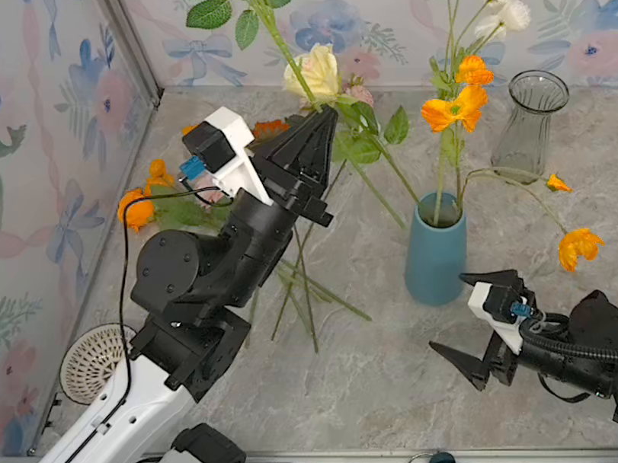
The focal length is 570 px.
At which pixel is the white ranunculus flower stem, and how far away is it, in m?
(494, 10), 0.769 m
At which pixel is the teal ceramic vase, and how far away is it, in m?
(436, 259), 0.901 m
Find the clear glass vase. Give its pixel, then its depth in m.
(520, 151), 1.114 m
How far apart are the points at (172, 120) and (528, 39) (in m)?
0.756
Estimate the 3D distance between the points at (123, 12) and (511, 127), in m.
0.773
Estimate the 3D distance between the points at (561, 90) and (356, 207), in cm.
41.7
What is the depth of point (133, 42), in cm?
113.9
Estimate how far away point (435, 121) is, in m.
0.648
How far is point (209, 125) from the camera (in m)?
0.473
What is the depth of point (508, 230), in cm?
102.0
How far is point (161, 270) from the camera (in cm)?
45.5
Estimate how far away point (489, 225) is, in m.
1.029
